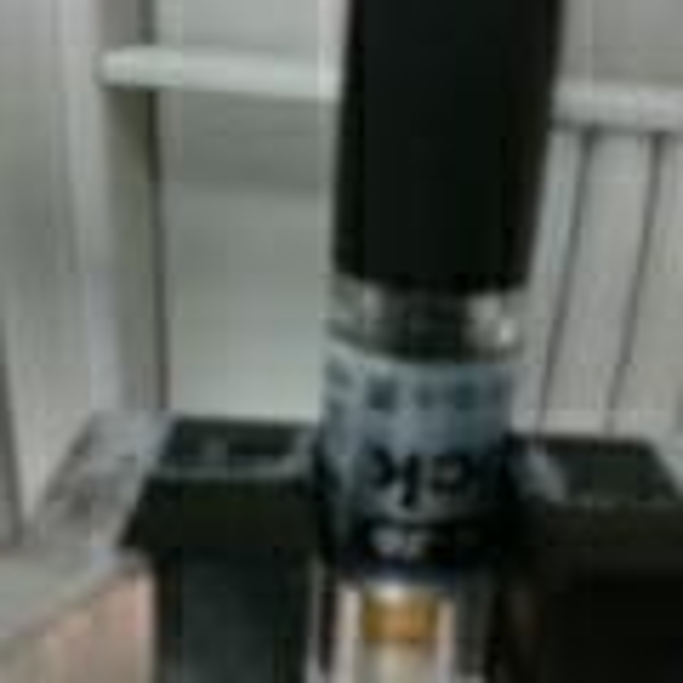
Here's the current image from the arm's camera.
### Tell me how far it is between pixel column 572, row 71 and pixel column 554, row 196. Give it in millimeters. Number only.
20

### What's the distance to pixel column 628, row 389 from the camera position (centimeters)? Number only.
13.3

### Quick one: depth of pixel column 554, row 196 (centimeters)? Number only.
12.1

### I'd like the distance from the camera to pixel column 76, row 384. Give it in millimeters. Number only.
156

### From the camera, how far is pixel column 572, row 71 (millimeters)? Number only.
126

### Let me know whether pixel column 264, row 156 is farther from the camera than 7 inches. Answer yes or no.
No.

